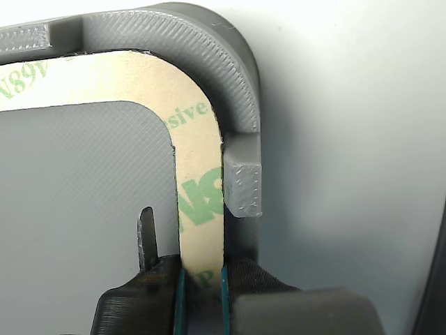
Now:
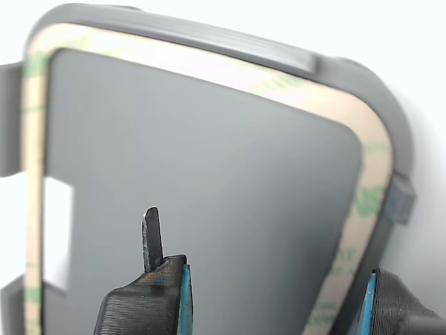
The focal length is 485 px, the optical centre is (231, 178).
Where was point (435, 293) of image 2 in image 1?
[374, 259]
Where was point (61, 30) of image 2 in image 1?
out of view
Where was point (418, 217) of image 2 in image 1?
[313, 173]
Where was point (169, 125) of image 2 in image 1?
out of view
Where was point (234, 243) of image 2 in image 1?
[69, 291]
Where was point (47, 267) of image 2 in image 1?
out of view
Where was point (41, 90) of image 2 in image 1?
out of view
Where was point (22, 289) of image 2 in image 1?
out of view
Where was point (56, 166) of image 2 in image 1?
out of view
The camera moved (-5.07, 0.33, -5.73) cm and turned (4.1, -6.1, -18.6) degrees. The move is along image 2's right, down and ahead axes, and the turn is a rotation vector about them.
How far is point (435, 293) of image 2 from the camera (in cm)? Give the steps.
Same point in image 1: (374, 259)
Lens distortion: too large to triangulate
Estimated depth ≈ 23.9 cm
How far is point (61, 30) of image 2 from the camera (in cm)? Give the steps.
Same point in image 1: out of view, so can't triangulate
Estimated depth ≈ 17.4 cm
